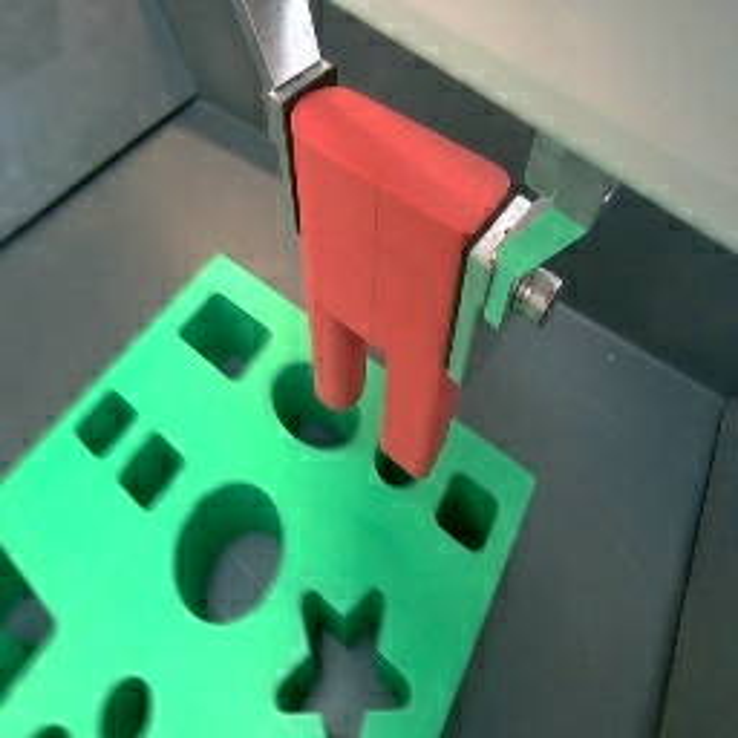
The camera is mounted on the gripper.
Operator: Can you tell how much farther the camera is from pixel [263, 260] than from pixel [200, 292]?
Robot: Close to 0.084 m.
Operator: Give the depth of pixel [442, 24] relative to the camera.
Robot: It's 0.077 m away.
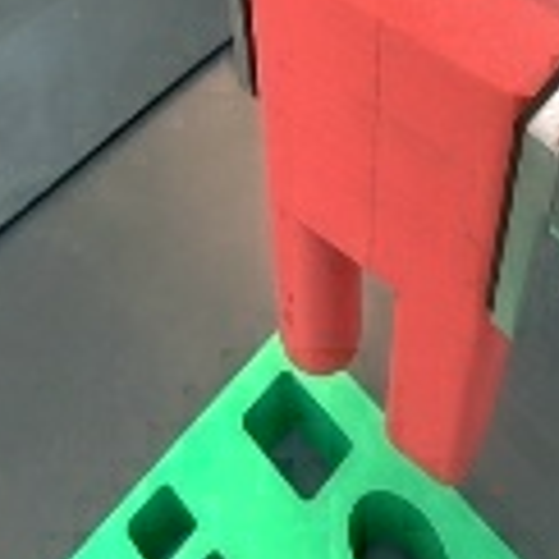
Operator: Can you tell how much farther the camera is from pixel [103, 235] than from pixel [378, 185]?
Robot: Close to 0.376 m.
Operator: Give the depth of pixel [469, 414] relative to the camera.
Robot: It's 0.154 m away.
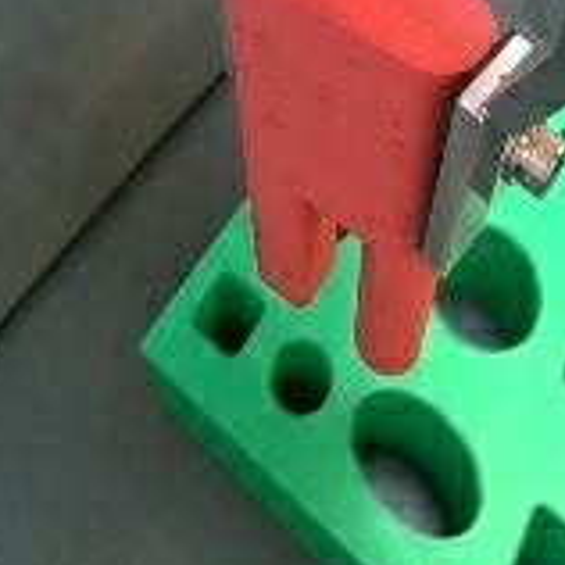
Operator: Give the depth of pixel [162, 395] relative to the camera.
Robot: It's 0.272 m away.
